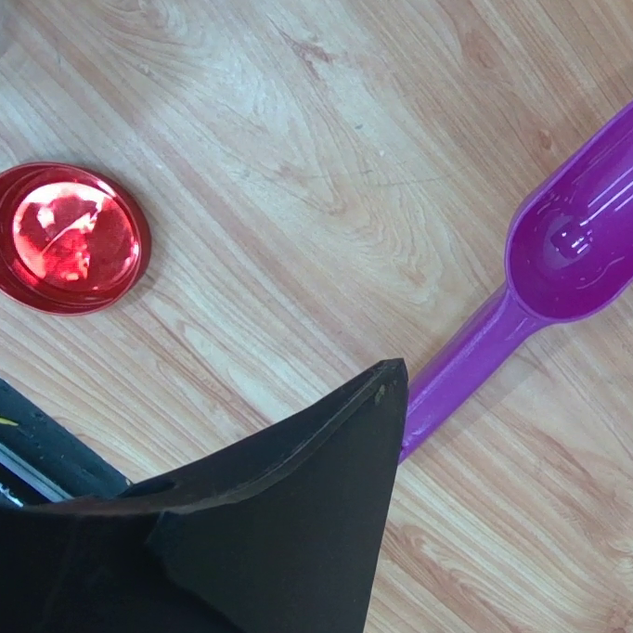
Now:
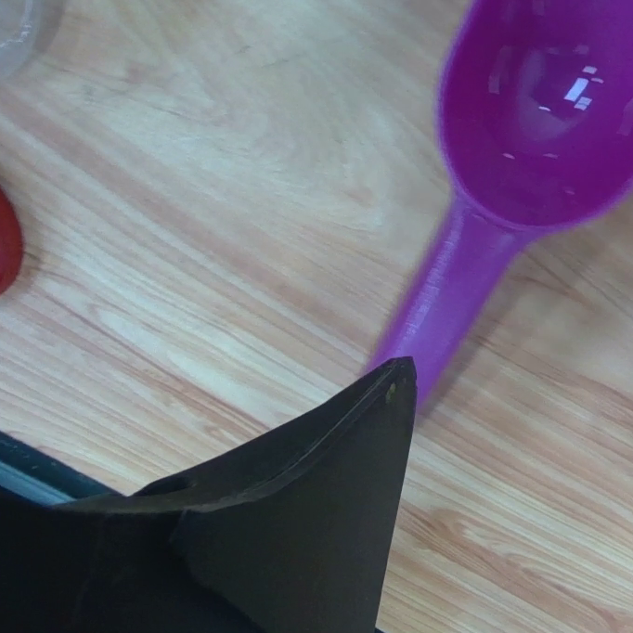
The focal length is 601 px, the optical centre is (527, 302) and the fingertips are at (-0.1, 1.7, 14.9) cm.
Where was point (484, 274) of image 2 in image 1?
[505, 346]
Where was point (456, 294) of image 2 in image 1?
[479, 358]
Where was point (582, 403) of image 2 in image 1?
[533, 449]
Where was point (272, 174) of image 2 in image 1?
[359, 253]
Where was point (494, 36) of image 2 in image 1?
[544, 205]
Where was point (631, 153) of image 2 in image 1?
[610, 284]
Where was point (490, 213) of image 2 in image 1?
[525, 305]
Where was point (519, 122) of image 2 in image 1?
[543, 254]
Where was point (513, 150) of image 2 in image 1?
[539, 270]
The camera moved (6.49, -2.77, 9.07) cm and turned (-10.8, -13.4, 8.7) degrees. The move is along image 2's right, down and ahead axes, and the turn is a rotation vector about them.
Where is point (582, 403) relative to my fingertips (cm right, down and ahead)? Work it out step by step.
Match in image 1: (533, 449)
Lens distortion: small
With the camera's turn undone = (533, 449) rotated by (10.8, 13.4, -8.7) degrees = (688, 322)
Shift in x = 688 - 582 = 106 px
Pixels from centre = 688 - 527 = 161 px
Depth = (focal length * move right - pixels from centre * move ahead) / shift = (601 * 6.49 - 161 * 9.07) / 106 = (3900.49 - 1460.27) / 106 = 2440.22 / 106 = 23.0 cm
Right of the camera = (x - centre x) * depth / focal length = (582 - 527) * 23.0 / 601 = 2.1 cm
Down from the camera = (y - centre y) * depth / focal length = (403 - 302) * 23.0 / 601 = 3.9 cm
Offset = (right, down, depth) - fingertips = (2.1, 3.9, 23.0) - (-0.1, 1.7, 14.9) = (2.2, 2.2, 8.1) cm
Between the fingers? no
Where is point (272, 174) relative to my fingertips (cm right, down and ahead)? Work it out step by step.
Match in image 1: (359, 253)
Lens distortion: small
With the camera's turn undone = (359, 253) rotated by (10.8, 13.4, -8.7) degrees = (487, 155)
Shift in x = 487 - 272 = 215 px
Pixels from centre = 487 - 527 = -40 px
Depth = (focal length * move right - pixels from centre * move ahead) / shift = (601 * 6.49 - (-40) * 9.07) / 215 = (3900.49 - (-362.8)) / 215 = 4263.29 / 215 = 19.8 cm
Right of the camera = (x - centre x) * depth / focal length = (272 - 527) * 19.8 / 601 = -8.4 cm
Down from the camera = (y - centre y) * depth / focal length = (174 - 302) * 19.8 / 601 = -4.2 cm
Offset = (right, down, depth) - fingertips = (-8.4, -4.2, 19.8) - (-0.1, 1.7, 14.9) = (-8.3, -5.9, 4.9) cm
Between the fingers? no
